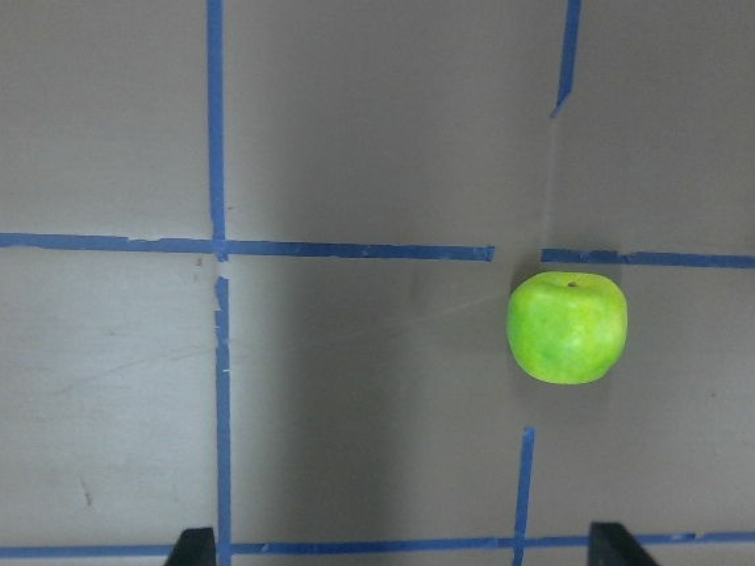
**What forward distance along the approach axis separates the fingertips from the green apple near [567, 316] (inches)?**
Approximately 9.3 inches.

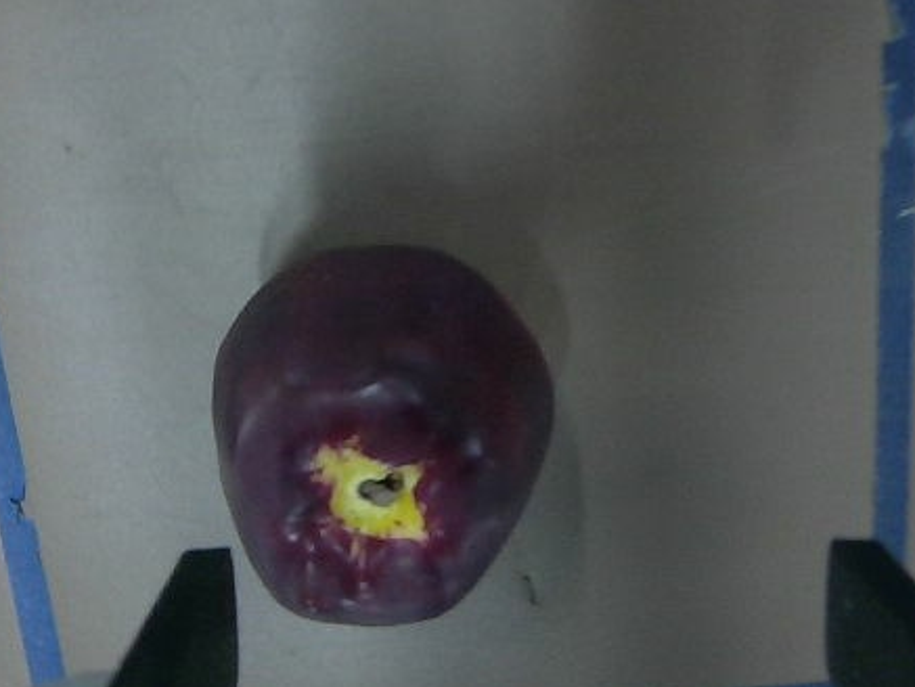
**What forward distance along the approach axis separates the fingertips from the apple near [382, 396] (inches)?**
Approximately 1.0 inches.

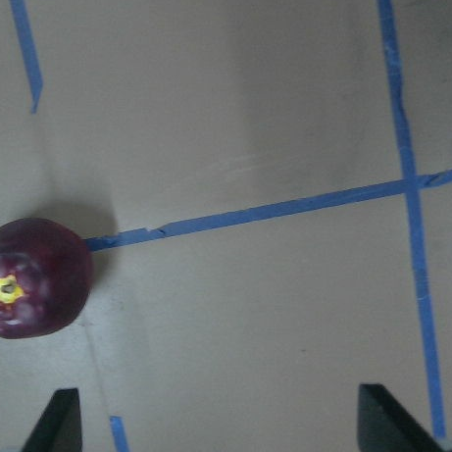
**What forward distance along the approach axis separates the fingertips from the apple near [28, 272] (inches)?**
Approximately 4.3 inches.

